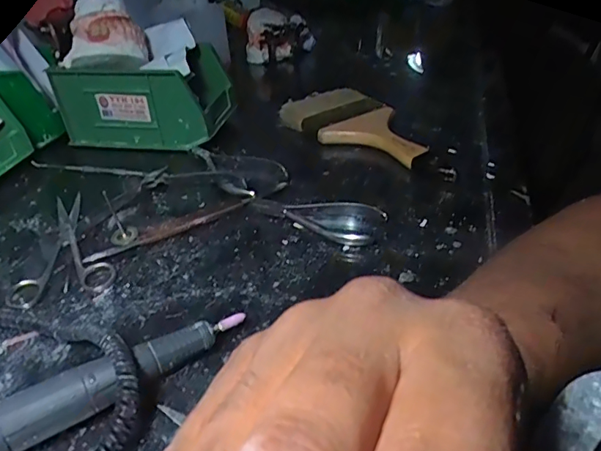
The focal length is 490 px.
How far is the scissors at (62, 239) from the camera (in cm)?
39.2
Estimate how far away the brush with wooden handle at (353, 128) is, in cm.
53.5
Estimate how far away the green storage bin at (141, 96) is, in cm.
54.9
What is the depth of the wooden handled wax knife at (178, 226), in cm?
39.9
